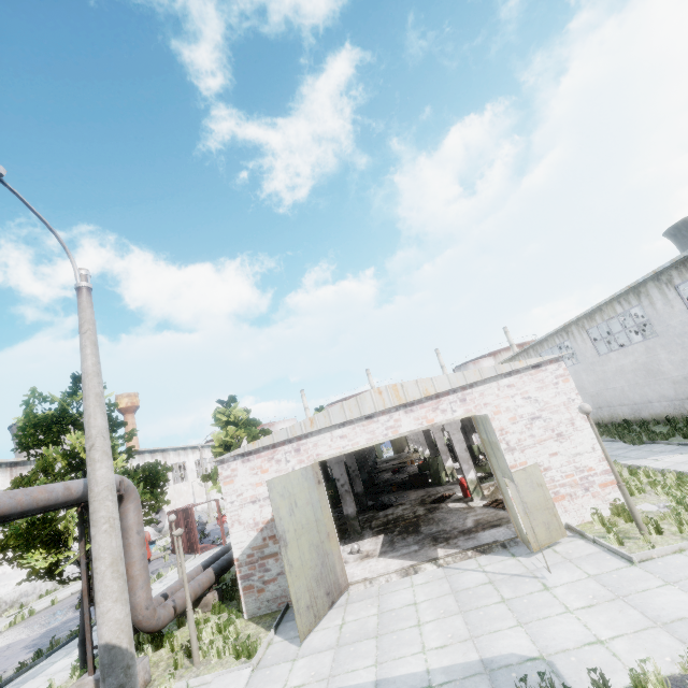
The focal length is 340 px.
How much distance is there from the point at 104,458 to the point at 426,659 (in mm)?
7091

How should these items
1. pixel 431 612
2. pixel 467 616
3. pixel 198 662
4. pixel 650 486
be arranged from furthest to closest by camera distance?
pixel 650 486 → pixel 198 662 → pixel 431 612 → pixel 467 616

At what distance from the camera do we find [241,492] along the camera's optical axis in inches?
470

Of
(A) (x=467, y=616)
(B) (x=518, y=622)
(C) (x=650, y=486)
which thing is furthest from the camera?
(C) (x=650, y=486)

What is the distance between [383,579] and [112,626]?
792cm

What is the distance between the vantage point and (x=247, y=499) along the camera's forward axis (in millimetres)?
11875

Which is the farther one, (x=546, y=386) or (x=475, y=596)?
(x=546, y=386)

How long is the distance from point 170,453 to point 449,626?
45.2 m

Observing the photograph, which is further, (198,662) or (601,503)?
(601,503)

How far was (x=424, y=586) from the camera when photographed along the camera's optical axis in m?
9.61

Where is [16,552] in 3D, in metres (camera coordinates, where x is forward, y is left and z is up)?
(10.15, 9.66, -6.14)

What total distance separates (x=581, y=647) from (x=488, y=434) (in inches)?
186

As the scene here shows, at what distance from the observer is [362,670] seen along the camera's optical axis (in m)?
6.92

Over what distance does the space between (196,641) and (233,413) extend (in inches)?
681

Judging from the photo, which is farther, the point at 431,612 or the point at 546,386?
the point at 546,386

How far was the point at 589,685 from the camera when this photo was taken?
5.09m

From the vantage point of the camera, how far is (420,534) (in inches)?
538

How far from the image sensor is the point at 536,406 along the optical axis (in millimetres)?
11523

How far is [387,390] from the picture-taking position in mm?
11969

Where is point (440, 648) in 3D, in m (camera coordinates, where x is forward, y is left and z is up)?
(6.87, -1.92, -6.08)

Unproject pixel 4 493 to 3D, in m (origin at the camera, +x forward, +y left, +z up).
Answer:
(7.15, 7.05, -3.12)

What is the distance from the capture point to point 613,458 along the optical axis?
1658cm

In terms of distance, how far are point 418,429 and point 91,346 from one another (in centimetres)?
946
